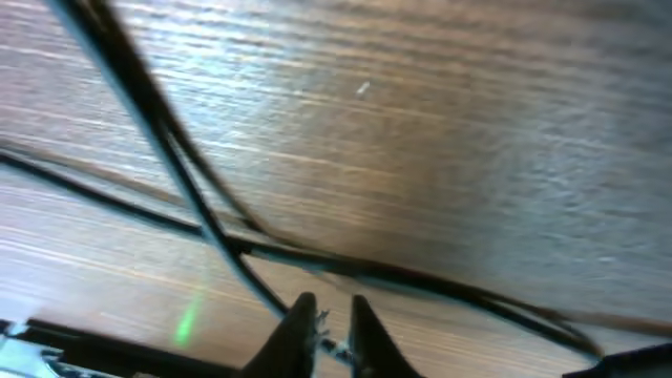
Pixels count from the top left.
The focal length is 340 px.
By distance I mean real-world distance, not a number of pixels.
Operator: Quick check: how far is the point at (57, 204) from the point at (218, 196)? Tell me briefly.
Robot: It's about 63 millimetres.
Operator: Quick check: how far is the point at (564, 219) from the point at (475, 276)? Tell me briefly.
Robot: It's about 30 millimetres.
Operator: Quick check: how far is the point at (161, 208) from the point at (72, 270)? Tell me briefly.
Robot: It's about 108 millimetres.
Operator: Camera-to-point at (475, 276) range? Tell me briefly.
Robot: The point at (475, 276) sits about 89 millimetres away.
